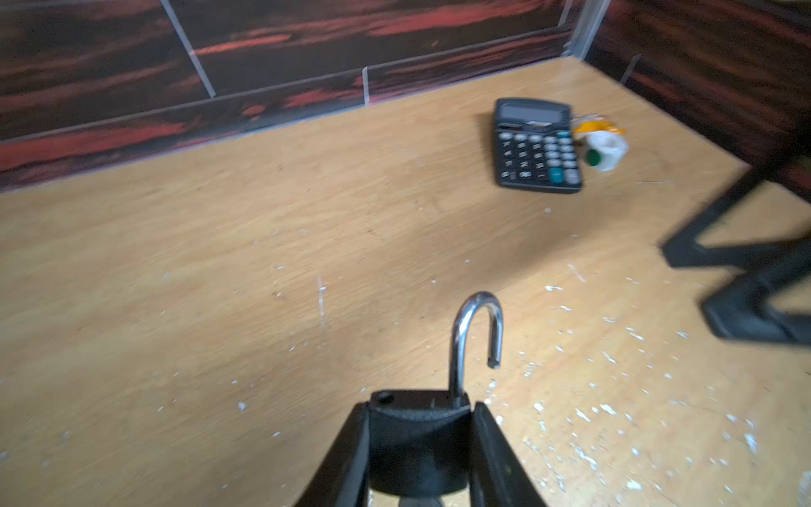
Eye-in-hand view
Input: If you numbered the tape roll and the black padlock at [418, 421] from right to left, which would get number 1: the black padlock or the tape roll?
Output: the tape roll
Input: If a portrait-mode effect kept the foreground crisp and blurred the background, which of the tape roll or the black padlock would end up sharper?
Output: the black padlock
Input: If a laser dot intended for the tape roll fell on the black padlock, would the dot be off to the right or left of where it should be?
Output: left
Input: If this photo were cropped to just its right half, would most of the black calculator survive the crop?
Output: yes
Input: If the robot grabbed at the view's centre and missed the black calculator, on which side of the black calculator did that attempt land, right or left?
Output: left
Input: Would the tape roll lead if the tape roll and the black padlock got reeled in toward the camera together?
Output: no
